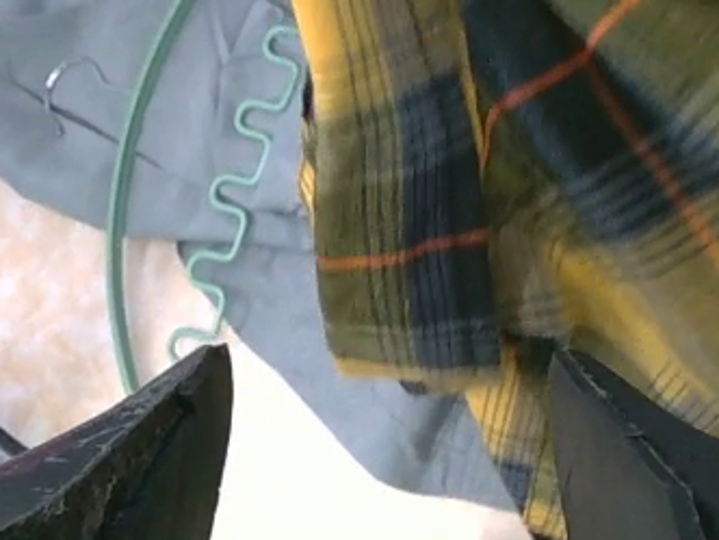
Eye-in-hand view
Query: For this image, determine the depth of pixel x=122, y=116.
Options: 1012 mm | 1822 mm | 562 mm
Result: 562 mm
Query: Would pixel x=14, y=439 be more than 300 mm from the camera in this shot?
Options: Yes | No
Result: Yes
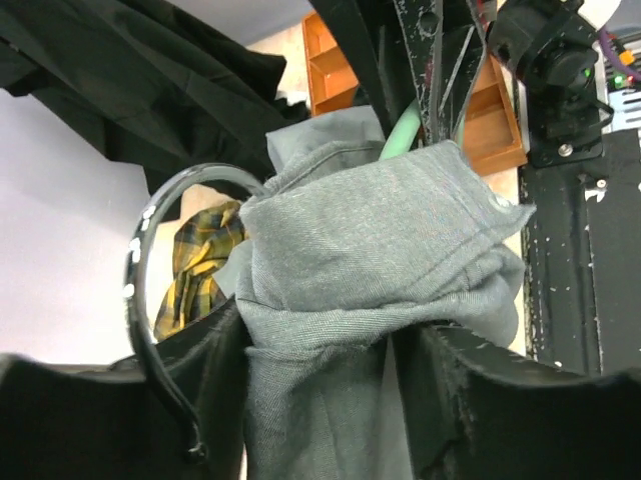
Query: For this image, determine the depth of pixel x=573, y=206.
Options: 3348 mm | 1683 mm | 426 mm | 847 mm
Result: 426 mm
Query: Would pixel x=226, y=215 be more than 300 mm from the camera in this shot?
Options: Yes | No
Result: Yes
